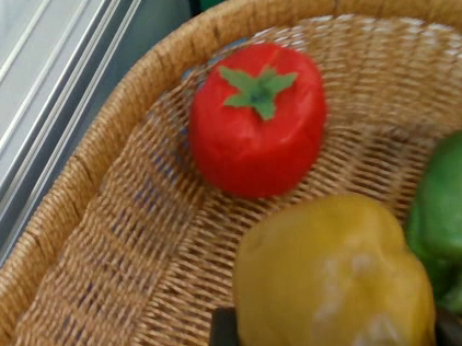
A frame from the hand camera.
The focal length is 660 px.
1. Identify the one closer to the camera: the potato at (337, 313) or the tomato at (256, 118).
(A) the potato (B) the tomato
A
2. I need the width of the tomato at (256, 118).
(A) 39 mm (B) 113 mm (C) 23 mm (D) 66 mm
D
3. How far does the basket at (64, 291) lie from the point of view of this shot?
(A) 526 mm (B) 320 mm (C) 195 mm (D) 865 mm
B
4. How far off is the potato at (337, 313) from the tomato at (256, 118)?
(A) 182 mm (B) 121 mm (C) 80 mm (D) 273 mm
A
